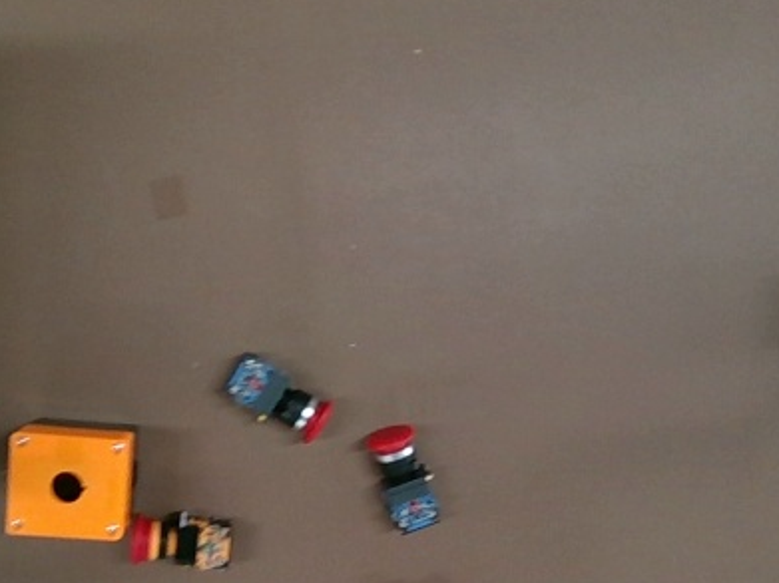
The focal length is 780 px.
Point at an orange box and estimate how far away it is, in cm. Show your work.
Position in the image: (70, 476)
Edges: (9, 478), (132, 483)
Size in the image = √((132 − 9)² + (483 − 478)²) = 123 px
Physical size ≈ 8.2 cm
Depth = focal length × physical size / size in the image = 780 × 8.2 / 123 = 52.0 cm
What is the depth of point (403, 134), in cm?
57.7
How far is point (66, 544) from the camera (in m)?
0.586
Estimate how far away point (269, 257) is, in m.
0.577
